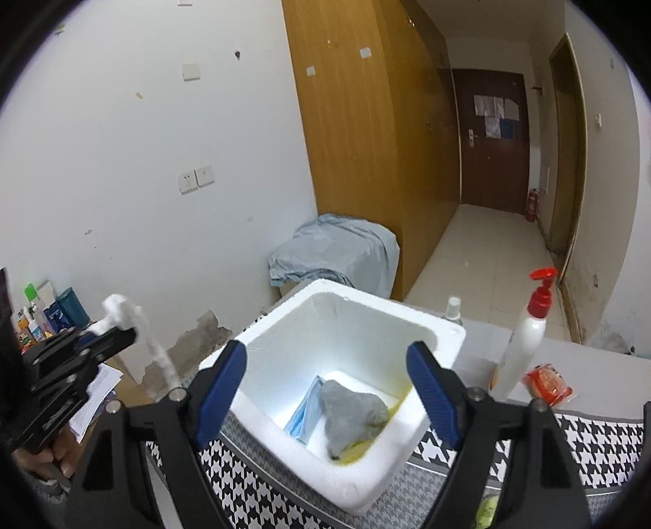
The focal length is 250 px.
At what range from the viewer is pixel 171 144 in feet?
2.560

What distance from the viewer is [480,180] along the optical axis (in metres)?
2.842

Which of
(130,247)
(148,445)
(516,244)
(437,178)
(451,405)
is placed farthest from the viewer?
(516,244)

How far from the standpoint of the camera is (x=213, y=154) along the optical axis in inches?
37.44

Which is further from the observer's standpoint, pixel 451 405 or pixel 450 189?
pixel 450 189

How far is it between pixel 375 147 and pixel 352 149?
0.472ft

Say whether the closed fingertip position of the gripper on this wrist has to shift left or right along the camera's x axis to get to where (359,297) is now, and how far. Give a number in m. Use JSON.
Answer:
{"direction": "right", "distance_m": 0.033}

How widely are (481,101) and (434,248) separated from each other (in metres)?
2.330

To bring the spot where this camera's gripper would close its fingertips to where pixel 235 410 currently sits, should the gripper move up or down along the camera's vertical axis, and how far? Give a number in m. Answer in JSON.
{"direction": "down", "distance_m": 0.062}

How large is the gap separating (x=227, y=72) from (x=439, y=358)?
4.505 feet

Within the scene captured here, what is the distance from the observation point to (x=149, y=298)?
33.96 inches

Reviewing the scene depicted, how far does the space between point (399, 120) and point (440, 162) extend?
1.077 metres

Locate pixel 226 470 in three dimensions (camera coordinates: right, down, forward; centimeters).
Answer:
(-13.2, 25.5, 23.5)

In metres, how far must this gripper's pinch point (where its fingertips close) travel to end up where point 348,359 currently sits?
0.197

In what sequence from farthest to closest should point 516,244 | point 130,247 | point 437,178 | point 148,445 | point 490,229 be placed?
point 490,229 → point 516,244 → point 437,178 → point 130,247 → point 148,445

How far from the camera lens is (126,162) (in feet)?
2.126

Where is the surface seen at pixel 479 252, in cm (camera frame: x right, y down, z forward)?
(144.4, -23.5, 202.6)

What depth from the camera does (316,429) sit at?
266 mm

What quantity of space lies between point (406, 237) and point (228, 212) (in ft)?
3.295

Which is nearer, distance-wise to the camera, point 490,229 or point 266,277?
point 266,277

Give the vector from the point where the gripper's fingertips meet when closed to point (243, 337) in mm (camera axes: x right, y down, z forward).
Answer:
(-80, 22, 97)

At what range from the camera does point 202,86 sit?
77.3cm

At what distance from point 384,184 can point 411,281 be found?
764 millimetres

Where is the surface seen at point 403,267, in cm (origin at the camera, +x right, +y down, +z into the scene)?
(48.1, -6.1, 148.8)

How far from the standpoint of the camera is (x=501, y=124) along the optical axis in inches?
87.34

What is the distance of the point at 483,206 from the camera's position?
3.027m

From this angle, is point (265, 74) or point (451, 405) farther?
point (265, 74)
